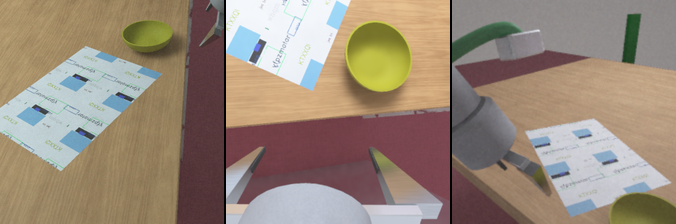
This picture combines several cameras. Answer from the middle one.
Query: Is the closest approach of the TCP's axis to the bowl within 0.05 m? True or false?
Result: False.
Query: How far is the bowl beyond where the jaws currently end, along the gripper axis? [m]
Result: The bowl: 0.181 m.
